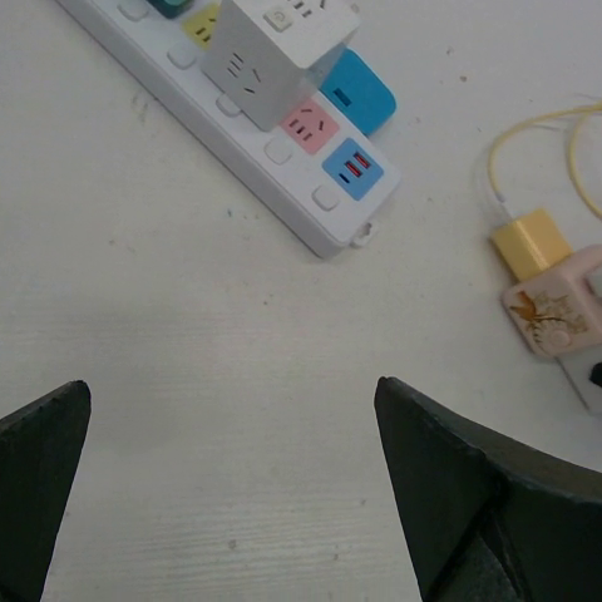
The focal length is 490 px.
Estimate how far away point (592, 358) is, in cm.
34.8
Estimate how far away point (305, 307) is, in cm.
32.1
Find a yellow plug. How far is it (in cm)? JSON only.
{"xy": [532, 243], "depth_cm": 34.5}
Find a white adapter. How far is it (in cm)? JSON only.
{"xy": [275, 49], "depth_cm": 25.5}
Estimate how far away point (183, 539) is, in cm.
26.9
